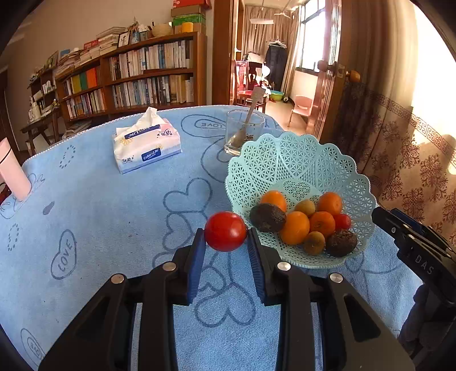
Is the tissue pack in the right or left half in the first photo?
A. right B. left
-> B. left
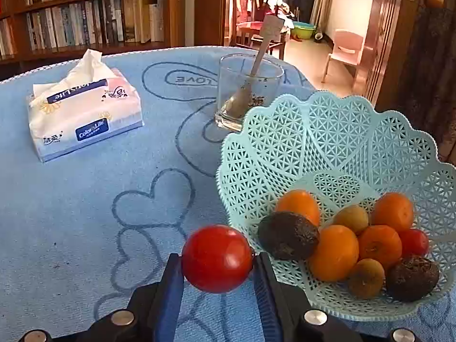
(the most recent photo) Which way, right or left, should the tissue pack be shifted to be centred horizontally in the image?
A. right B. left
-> A. right
